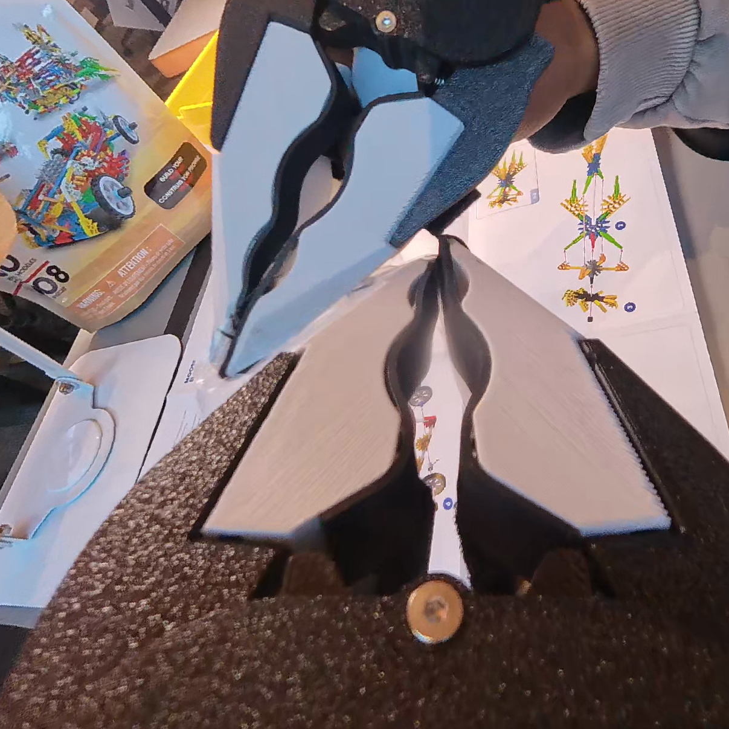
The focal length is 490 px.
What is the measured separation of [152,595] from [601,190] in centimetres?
34.6

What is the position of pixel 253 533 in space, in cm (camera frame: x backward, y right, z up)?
(-7.1, -1.3, -2.1)

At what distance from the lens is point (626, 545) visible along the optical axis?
0.061 m

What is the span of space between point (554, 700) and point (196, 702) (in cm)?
3.3

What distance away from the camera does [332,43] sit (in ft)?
0.449

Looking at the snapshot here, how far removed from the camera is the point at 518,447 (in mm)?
75

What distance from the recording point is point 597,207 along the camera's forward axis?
12.09 inches

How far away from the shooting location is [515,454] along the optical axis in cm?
7.4

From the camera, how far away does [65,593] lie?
68mm

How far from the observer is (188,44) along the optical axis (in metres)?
0.703

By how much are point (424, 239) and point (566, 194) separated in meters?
0.116

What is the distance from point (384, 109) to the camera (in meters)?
0.131

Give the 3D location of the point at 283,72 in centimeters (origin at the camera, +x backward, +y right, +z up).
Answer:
(-13.5, -2.2, 8.4)

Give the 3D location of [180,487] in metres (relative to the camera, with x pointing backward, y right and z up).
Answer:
(-0.078, -0.024, -0.016)

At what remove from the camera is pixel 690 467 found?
0.067m
